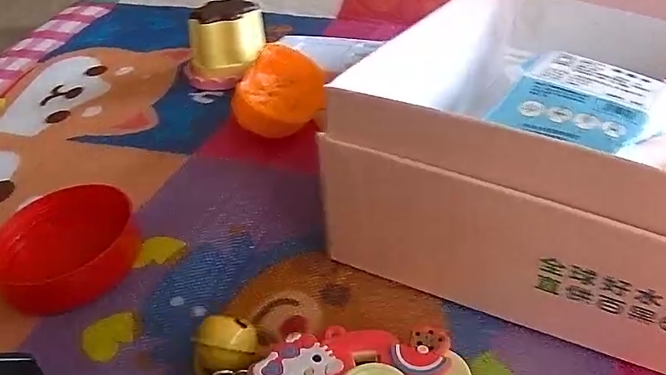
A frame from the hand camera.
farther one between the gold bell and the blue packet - the blue packet
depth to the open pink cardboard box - 16.1 cm
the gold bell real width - 2.2 cm
